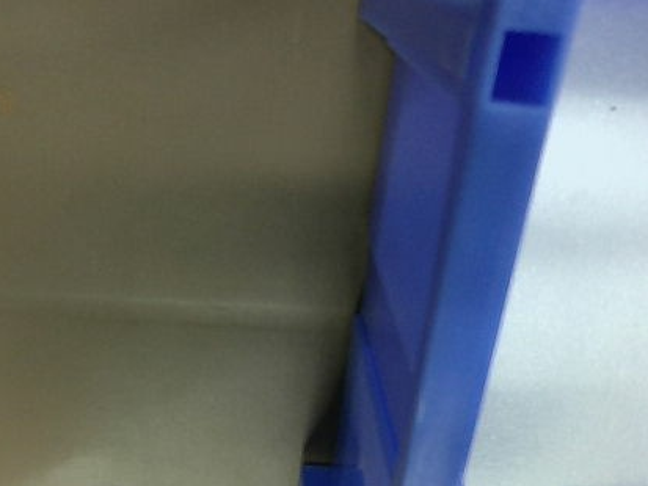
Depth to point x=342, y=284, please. 265 millimeters
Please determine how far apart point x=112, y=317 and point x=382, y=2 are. 146 millimeters
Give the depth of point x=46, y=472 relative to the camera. 287 millimeters
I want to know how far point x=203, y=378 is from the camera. 276 millimeters
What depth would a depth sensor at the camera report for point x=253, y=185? 249 millimeters
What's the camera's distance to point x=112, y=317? 263 millimeters
